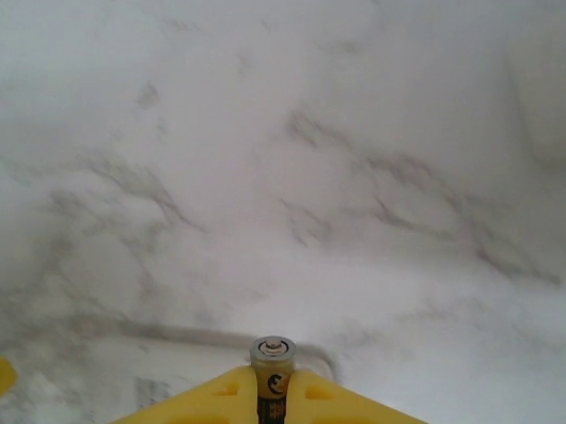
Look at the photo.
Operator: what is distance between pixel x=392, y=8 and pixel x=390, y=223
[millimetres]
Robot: The distance is about 90 millimetres.
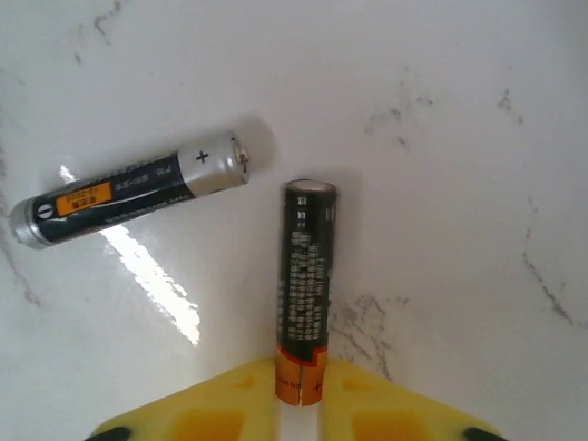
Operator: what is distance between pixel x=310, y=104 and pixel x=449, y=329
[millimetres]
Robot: The distance is about 53 millimetres.
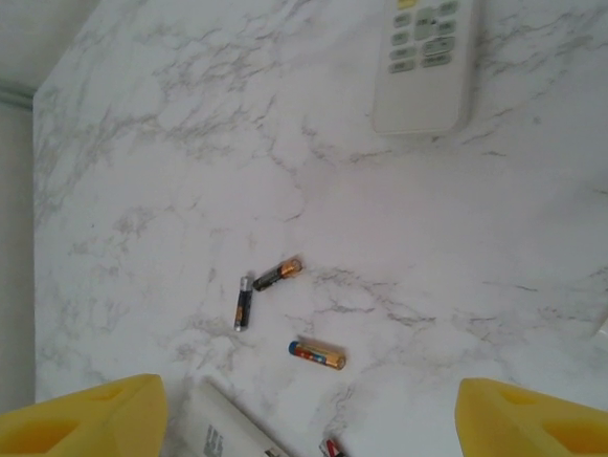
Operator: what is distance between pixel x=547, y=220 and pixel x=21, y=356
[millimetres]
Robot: The distance is about 769 millimetres.
